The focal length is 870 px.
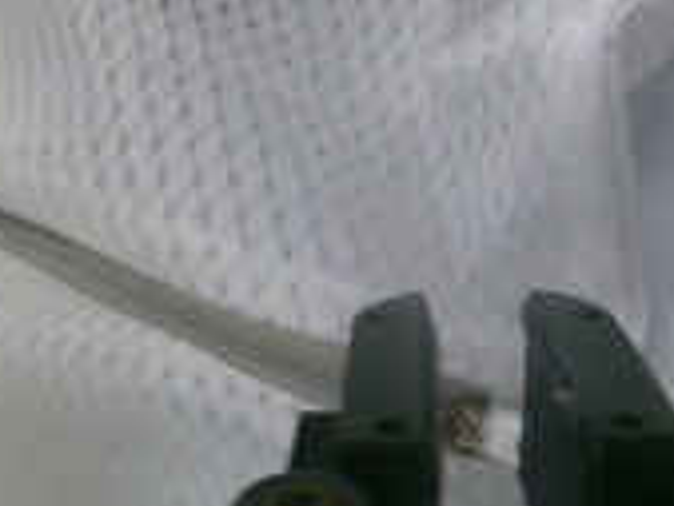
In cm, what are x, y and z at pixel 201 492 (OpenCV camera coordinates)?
(-2.7, 4.8, 17.2)

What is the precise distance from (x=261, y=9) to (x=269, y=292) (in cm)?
5.5

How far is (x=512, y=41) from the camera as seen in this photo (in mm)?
145

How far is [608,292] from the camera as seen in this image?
0.139m

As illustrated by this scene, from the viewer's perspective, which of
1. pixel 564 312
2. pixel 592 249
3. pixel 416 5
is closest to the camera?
pixel 564 312

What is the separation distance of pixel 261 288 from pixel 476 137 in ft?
0.157

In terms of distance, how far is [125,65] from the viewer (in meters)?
0.179

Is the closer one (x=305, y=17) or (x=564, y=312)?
(x=564, y=312)

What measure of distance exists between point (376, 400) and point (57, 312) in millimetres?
126

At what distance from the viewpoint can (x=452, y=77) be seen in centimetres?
15.6

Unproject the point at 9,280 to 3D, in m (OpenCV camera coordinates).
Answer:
(-0.074, 0.007, 0.203)

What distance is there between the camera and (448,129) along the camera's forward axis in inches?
6.11

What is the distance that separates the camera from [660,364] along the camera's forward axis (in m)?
0.170

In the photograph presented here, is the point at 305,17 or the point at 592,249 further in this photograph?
the point at 305,17

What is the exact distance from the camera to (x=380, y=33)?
0.164 meters

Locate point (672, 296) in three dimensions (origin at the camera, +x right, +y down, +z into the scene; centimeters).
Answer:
(6.9, 0.9, 17.3)

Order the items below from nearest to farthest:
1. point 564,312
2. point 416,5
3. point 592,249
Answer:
point 564,312 → point 592,249 → point 416,5

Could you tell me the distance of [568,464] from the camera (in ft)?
0.256

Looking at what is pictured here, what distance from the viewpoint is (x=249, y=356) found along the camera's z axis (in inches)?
6.59

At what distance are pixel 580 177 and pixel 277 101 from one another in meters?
0.062

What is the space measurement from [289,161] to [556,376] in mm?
92

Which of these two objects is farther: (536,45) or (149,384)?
(149,384)
